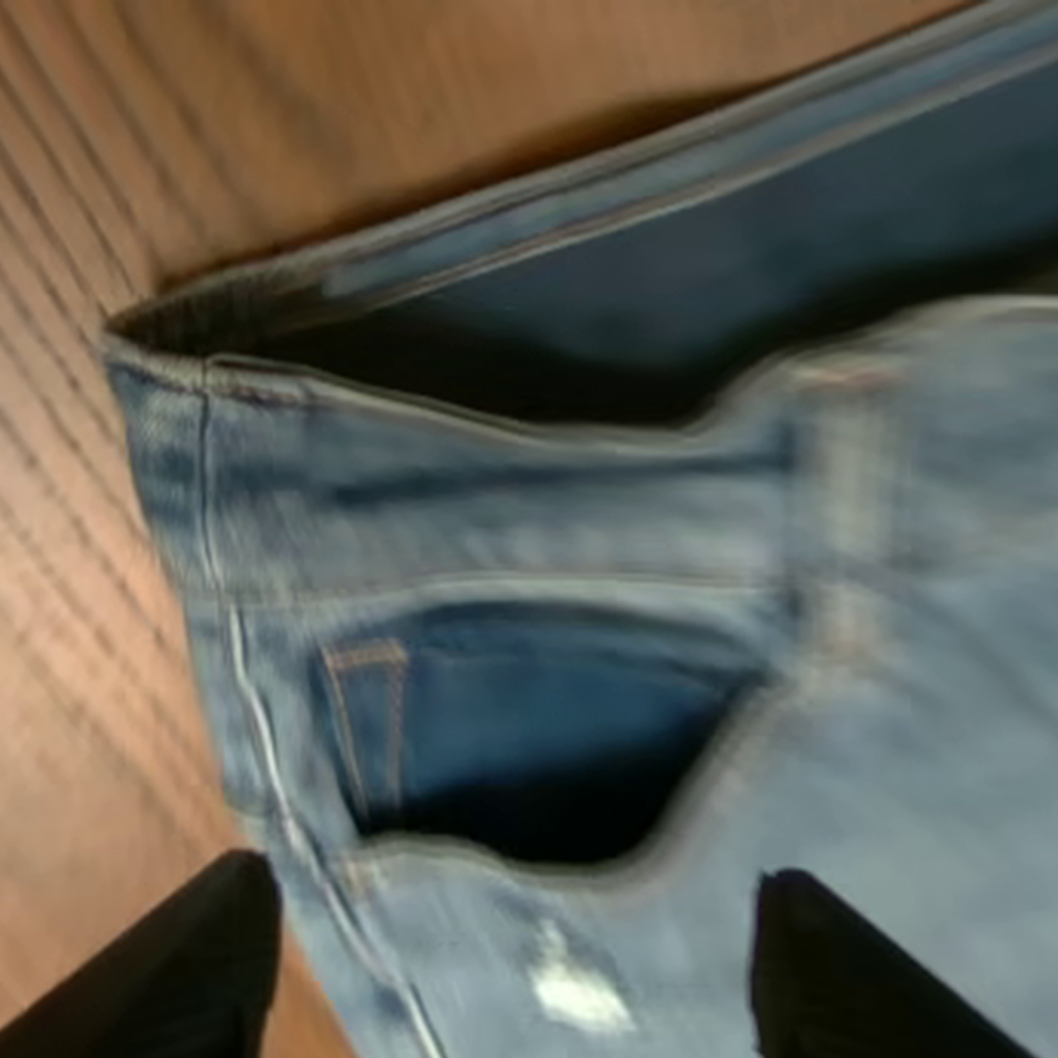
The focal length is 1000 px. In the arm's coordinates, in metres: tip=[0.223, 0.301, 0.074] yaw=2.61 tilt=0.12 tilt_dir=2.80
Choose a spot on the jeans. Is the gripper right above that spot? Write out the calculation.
Jeans: at (964, 602)
Where the gripper would land: (460, 549)
Gap right in the picture ≈ 0.093 m
Gap up in the picture ≈ -0.015 m
Picture right, in the arm's axes = (cos(yaw), sin(yaw)) = (cos(2.61), sin(2.61)) = (-0.862, 0.507)
Picture up, in the arm's axes = (-sin(yaw), cos(yaw)) = (-0.507, -0.862)
Move = gap right * picture right + gap up * picture up = 0.093 * (-0.862, 0.507) + (-0.015) * (-0.507, -0.862) = (-0.073, 0.060) m
Goal = tip + move = (0.223, 0.301) + (-0.073, 0.060) = (0.150, 0.361) m
Length of the move = sqrt((-0.073)^2 + 0.060^2) = 0.094 m
Lined up (within 0.02 m)? 0.094 >= 0.02, so no
